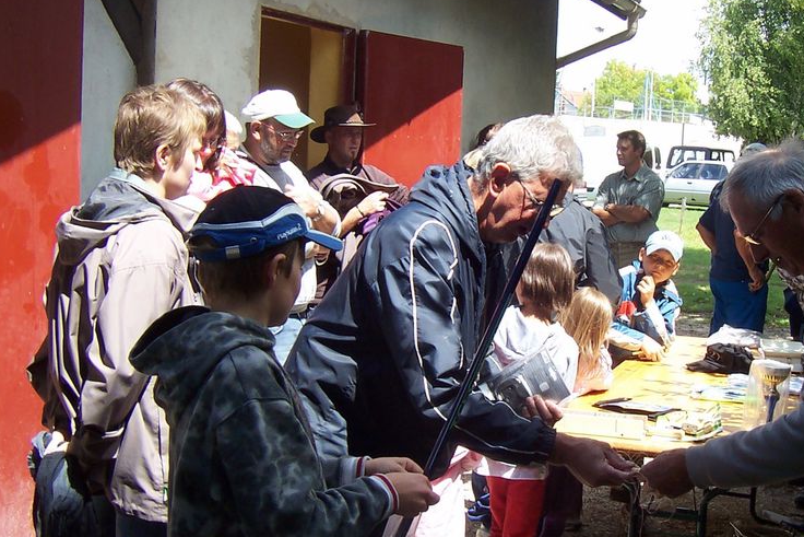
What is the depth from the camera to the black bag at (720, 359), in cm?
580.1
